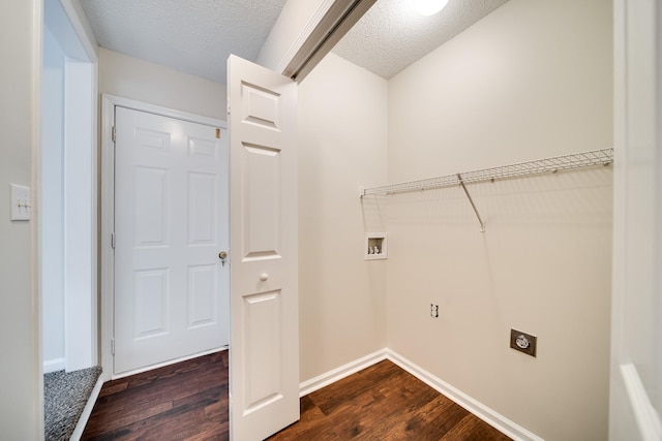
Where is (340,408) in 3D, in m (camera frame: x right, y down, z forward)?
(0.06, 1.23, 1.47)

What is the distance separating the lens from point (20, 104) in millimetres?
756

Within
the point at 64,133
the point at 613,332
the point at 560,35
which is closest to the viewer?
the point at 613,332

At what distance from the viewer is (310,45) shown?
1128 millimetres

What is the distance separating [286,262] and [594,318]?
5.04ft

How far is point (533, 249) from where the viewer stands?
124 cm

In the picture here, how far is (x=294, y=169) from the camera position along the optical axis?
1371 mm

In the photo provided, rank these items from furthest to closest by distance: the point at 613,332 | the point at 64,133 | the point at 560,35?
the point at 64,133, the point at 560,35, the point at 613,332

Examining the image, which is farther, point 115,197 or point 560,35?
point 115,197

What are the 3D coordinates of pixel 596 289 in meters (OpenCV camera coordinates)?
(1.23, 0.32, 1.05)

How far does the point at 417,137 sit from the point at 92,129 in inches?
92.6

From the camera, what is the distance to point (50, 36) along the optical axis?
4.73 ft

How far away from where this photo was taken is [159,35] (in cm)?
158

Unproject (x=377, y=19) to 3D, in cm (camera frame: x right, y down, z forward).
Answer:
(30, -132, 148)

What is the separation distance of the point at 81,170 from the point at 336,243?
182 centimetres

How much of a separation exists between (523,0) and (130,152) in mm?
2801

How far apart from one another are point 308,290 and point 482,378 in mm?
1241

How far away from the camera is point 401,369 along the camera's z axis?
1.87m

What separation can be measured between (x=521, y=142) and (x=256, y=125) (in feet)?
4.91

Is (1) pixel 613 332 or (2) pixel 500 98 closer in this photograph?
(1) pixel 613 332

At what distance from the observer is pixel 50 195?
154cm

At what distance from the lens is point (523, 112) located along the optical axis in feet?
4.18
